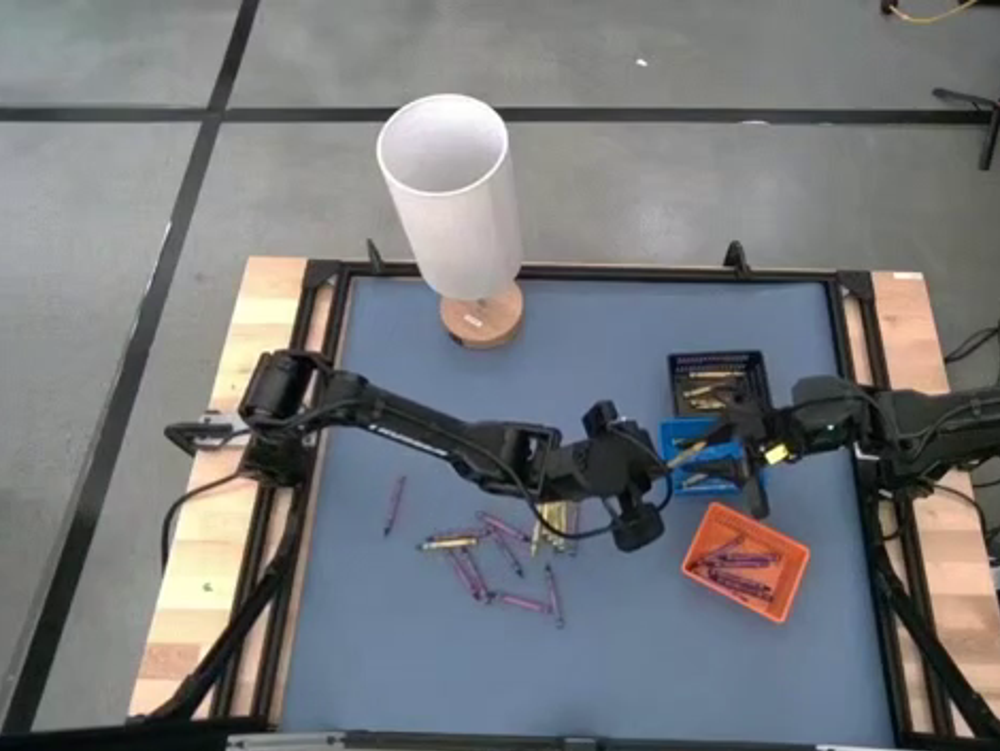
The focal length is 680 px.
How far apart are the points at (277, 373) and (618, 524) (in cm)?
42.5
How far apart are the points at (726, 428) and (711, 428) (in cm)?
2.0
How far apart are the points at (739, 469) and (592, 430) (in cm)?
18.9
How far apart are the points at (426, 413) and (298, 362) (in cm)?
14.8
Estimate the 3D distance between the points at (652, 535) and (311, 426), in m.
0.397
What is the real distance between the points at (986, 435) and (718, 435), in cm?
33.1
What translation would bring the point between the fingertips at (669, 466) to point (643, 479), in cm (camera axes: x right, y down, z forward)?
-4.0, 0.8, -6.2
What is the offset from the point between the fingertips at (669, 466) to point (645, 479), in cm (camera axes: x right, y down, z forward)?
-3.8, 0.8, -6.5
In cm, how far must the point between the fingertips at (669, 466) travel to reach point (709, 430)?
7.8
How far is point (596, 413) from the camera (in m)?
0.868
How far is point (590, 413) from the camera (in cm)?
88.0
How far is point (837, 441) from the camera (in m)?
0.804
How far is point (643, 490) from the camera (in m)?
0.830
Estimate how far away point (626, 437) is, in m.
0.792
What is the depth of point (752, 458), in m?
0.829
